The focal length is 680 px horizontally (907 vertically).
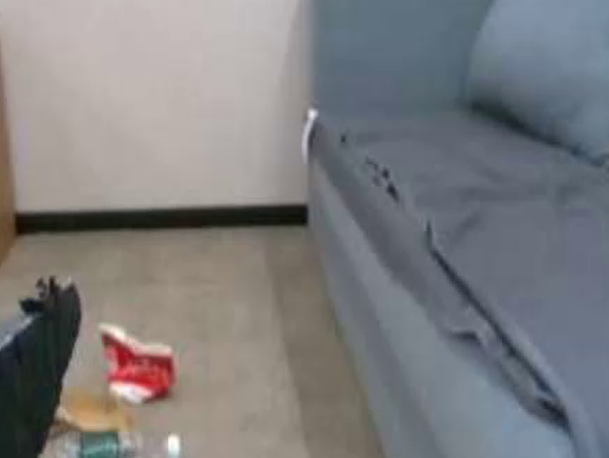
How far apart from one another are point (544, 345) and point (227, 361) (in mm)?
804

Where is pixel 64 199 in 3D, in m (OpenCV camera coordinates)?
(-0.664, -0.058, 1.885)

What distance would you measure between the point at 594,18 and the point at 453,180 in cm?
42.5

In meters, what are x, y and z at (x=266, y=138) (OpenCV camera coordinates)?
(-0.107, -0.187, 1.938)

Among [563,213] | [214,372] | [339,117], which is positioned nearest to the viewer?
[563,213]

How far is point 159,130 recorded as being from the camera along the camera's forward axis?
1893mm

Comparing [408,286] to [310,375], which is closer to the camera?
[408,286]

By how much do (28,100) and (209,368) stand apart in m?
0.901

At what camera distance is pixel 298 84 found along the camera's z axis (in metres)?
1.922

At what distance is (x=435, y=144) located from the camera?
1.282 meters

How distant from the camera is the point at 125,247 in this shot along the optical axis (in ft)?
5.962

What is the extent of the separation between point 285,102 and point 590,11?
2.865 feet

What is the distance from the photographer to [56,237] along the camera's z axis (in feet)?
6.123

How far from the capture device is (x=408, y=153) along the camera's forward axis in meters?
1.203

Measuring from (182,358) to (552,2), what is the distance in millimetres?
910

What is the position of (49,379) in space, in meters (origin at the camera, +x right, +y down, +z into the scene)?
(-0.041, 0.018, 0.106)

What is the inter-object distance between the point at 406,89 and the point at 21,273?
40.22 inches

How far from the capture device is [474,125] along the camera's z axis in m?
1.460

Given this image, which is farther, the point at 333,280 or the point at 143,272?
the point at 143,272

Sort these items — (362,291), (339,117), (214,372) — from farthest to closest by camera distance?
(339,117) → (214,372) → (362,291)

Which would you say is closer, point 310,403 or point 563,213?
point 563,213

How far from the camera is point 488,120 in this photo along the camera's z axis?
1.565m

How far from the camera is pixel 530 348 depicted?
582mm
